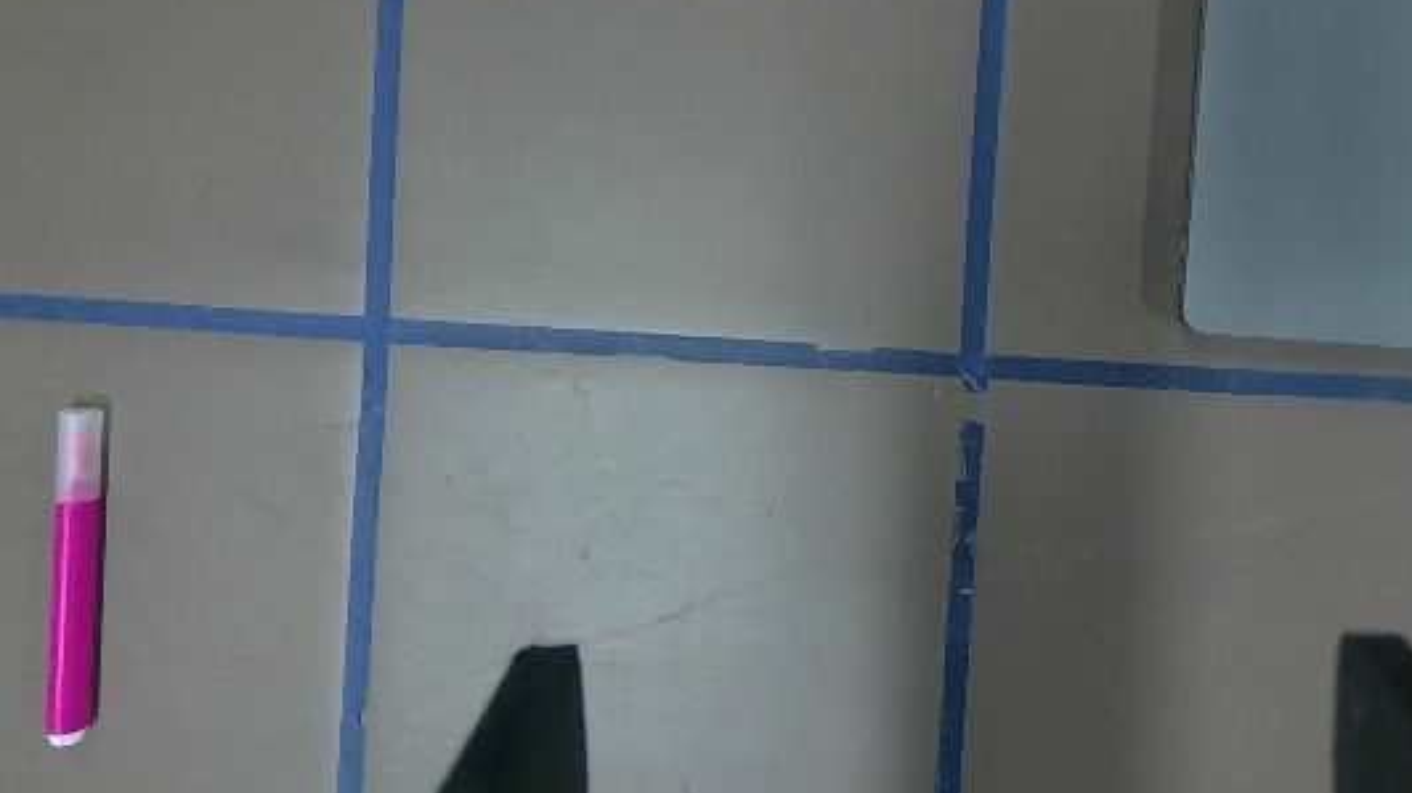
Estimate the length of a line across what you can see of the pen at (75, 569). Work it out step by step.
Actual size ≈ 13.3 cm
Edge pixels: (69, 744), (82, 410)
Size in the image = √((82 - 69)² + (744 - 410)²) = 334 px
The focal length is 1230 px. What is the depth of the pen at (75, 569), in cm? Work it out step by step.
Distance = focal length · actual size / size in the image = 1230 · 13.3 / 334 = 49.0 cm
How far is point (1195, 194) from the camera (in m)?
0.491
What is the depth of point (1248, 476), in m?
0.500
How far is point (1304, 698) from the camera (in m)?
0.503
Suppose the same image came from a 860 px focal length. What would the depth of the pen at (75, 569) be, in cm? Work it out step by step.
Distance = focal length · actual size / size in the image = 860 · 13.3 / 334 = 34.2 cm
